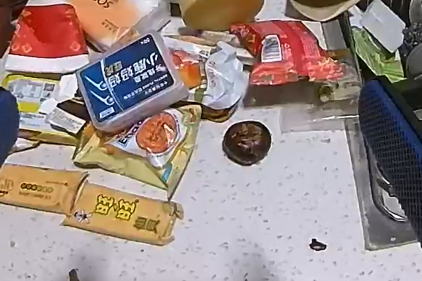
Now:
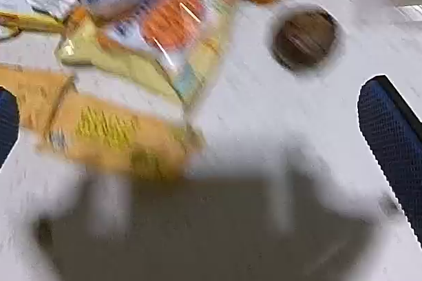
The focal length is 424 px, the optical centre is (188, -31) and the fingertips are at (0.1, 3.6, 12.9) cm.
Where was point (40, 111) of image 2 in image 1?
[65, 198]
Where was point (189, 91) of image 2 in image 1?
[171, 180]
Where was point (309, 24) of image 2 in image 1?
[250, 132]
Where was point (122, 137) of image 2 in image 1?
[128, 213]
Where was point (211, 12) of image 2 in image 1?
[181, 127]
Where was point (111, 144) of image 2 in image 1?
[121, 218]
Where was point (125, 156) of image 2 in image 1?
[131, 226]
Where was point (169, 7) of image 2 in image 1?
[154, 126]
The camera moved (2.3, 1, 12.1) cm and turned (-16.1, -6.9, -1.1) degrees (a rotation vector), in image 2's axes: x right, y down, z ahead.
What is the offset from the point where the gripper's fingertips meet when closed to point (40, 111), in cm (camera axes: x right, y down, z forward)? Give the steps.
Match in image 1: (65, 198)
Lens distortion: too large to triangulate
Estimated depth ≈ 23.1 cm
Right of the camera ≈ -8.8 cm
Down from the camera ≈ 8.4 cm
From the fingertips = (right, down, depth) − fingertips = (-8.8, 8.4, 23.1) − (0.1, 3.6, 12.9) = (-8.9, 4.8, 10.2) cm
Between the fingers? no
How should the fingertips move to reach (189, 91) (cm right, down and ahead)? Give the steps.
Match in image 1: (171, 180)
Lens distortion: too large to triangulate
Estimated depth ≈ 22.9 cm
Right of the camera ≈ 0.1 cm
Down from the camera ≈ 6.8 cm
From the fingertips = (right, down, depth) − fingertips = (0.1, 6.8, 22.9) − (0.1, 3.6, 12.9) = (0.0, 3.2, 10.0) cm
Between the fingers? no
